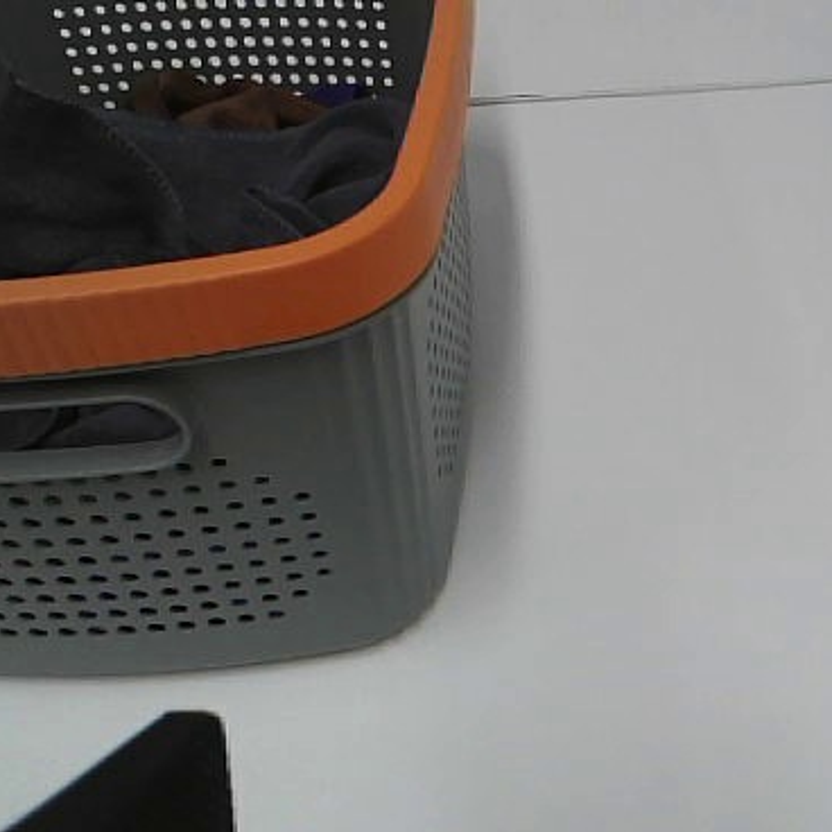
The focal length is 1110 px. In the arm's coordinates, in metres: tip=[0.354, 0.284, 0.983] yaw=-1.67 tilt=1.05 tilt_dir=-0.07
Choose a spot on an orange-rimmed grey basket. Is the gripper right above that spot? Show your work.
Orange-rimmed grey basket: at (188, 509)
Spot straight below the gripper: below the picture
Offset right in the picture ≈ -0.121 m
Offset up in the picture ≈ 0.165 m
Picture right, in the arm's axes = (cos(yaw), sin(yaw)) = (cos(-1.67), sin(-1.67)) = (-0.099, -0.995)
Picture up, in the arm's axes = (-sin(yaw), cos(yaw)) = (0.995, -0.099)
Move = offset right * picture right + offset up * picture up = -0.121 * (-0.099, -0.995) + 0.165 * (0.995, -0.099) = (0.176, 0.104) m
Target = tip + move = (0.354, 0.284) + (0.176, 0.104) = (0.530, 0.388) m
Distance to move = sqrt(0.176^2 + 0.104^2) = 0.204 m
Lined up (within 0.02 m)? 0.204 >= 0.02, so no
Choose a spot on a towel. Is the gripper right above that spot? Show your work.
Towel: at (84, 191)
Spot straight below the gripper: below the picture
Offset right in the picture ≈ -0.191 m
Offset up in the picture ≈ 0.319 m
Picture right, in the arm's axes = (cos(yaw), sin(yaw)) = (cos(-1.67), sin(-1.67)) = (-0.099, -0.995)
Picture up, in the arm's axes = (-sin(yaw), cos(yaw)) = (0.995, -0.099)
Move = offset right * picture right + offset up * picture up = -0.191 * (-0.099, -0.995) + 0.319 * (0.995, -0.099) = (0.336, 0.158) m
Target = tip + move = (0.354, 0.284) + (0.336, 0.158) = (0.690, 0.442) m
Distance to move = sqrt(0.336^2 + 0.158^2) = 0.371 m
Lined up (within 0.02 m)? 0.371 >= 0.02, so no
